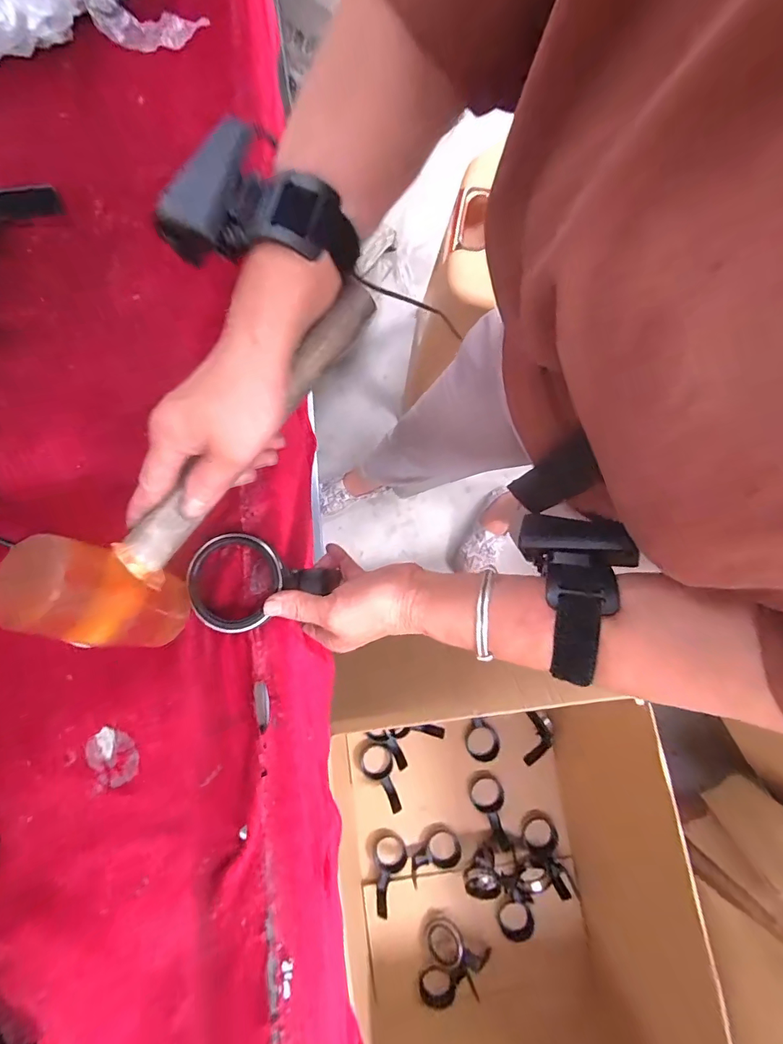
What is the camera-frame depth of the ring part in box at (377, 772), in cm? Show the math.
Edge pixels: (382, 743), (393, 814)
Real size across the line of sight ~ 15.2 cm
Apparent size = sqrt((393 - 382)**2 + (814 - 743)**2) = 72 px
Focal length ~ 430 px
Depth = focal length * real size / apparent size = 430 * 15.2 / 72 = 90.8 cm
